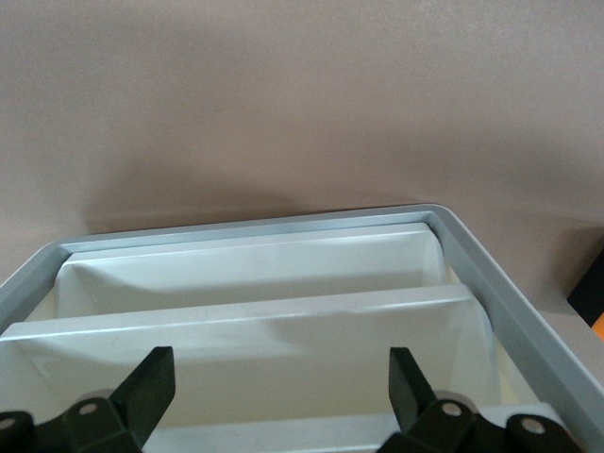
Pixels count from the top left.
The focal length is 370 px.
How far from the camera would you say the drawer at [245, 326] is? [mm]

187 millimetres

distance from camera to the spot at [166, 357]? [mm]

143 millimetres

The spot at [300, 196] is how far from the camera? [mm]

256 millimetres

How far from the camera would you say the spot at [533, 162] is? [mm]

243 millimetres

the depth at the spot at [511, 380]? [mm]

163 millimetres

Can you tell if the spot at [109, 31] is more than 300 millimetres away from the camera? Return a boolean.

false

Estimate how far from the lens the spot at [335, 392] is. [mm]

217 millimetres

